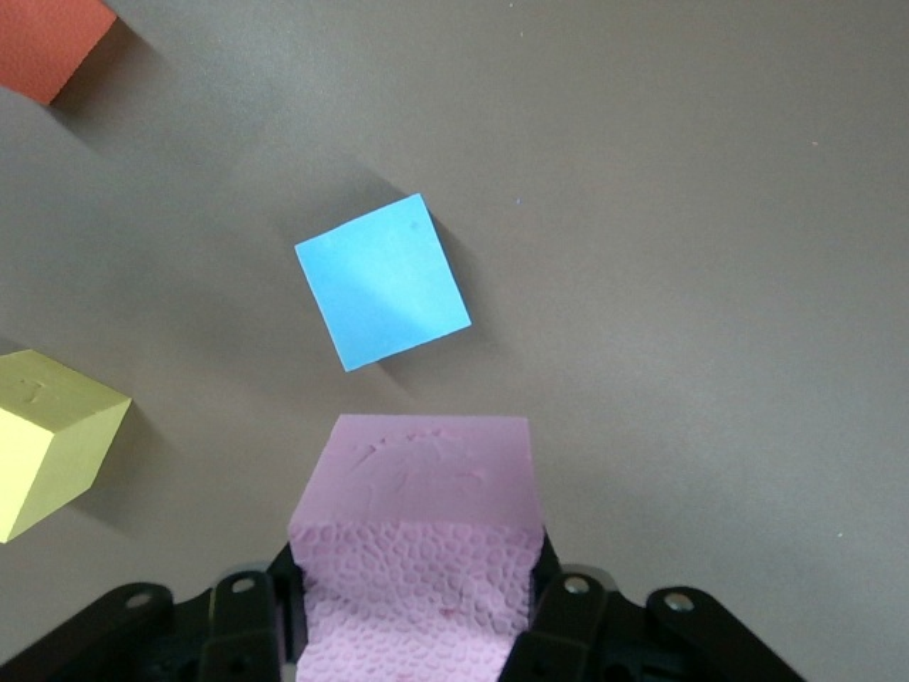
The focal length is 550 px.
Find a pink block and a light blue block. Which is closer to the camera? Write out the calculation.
Pink block: pixel (418, 519), depth ≈ 12.5 cm
Light blue block: pixel (377, 270), depth ≈ 23.9 cm
Depths: 12.5 < 23.9
Closer: pink block
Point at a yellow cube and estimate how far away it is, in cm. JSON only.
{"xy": [61, 418], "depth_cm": 25.7}
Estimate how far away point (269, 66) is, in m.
0.278
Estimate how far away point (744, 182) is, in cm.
29.1
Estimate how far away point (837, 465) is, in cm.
31.7
